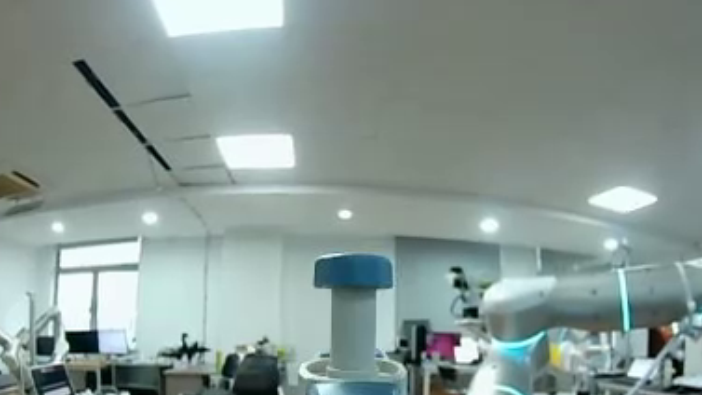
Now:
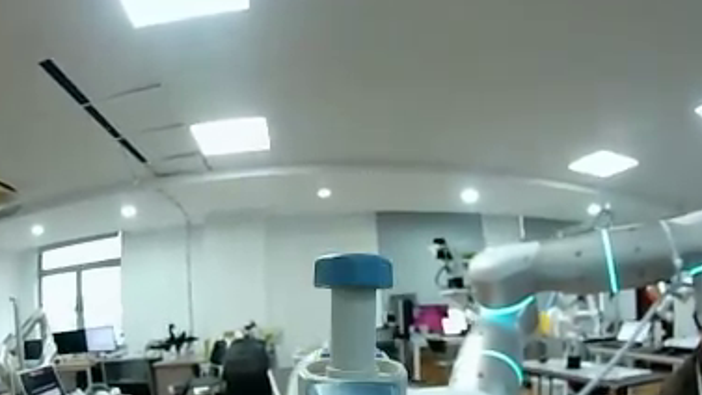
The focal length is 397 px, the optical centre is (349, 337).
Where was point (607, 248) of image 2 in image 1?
[623, 287]
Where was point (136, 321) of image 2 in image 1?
[150, 327]
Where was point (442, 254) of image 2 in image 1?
[458, 283]
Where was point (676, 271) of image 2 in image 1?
[689, 313]
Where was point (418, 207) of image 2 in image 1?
[436, 234]
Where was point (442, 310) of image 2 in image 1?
[455, 338]
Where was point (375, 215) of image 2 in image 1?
[393, 239]
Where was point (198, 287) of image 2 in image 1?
[213, 299]
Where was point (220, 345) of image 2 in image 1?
[232, 359]
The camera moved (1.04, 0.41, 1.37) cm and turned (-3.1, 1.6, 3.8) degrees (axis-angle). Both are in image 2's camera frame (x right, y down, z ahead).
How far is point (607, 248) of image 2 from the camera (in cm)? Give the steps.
In image 1: (623, 287)
Lens distortion: too large to triangulate
Estimated depth ≈ 49.8 cm
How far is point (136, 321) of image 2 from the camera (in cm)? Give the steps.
In image 1: (150, 327)
Lens distortion: too large to triangulate
Estimated depth ≈ 492.1 cm
